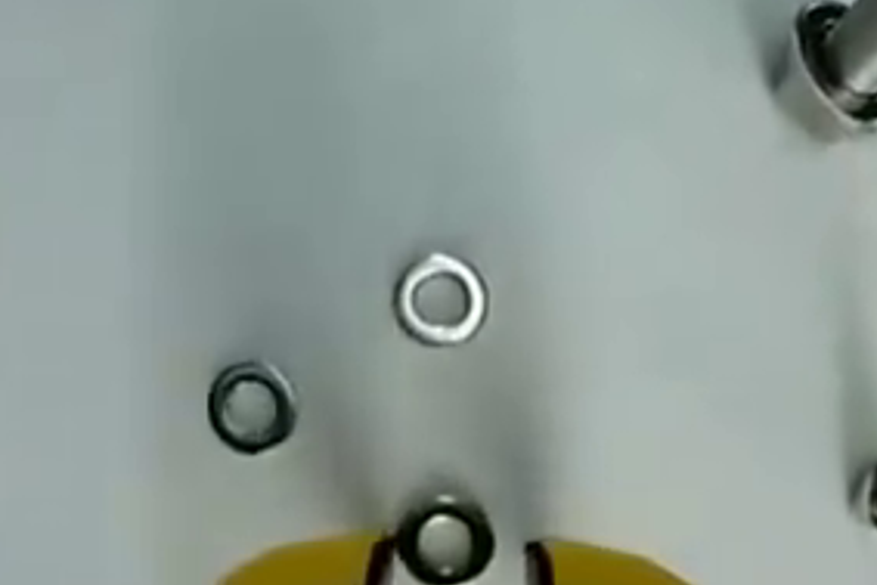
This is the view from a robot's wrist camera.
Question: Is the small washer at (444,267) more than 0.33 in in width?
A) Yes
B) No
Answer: A) Yes

